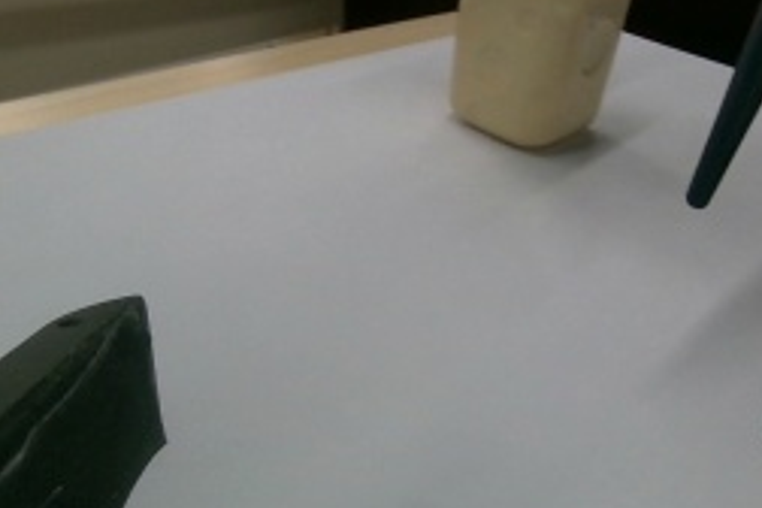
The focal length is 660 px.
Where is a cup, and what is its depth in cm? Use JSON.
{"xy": [542, 40], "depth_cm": 36.6}
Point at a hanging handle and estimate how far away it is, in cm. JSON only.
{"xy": [760, 61], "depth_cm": 22.1}
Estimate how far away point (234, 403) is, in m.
0.23
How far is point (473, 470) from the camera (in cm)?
21.8
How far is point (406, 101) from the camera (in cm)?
45.8
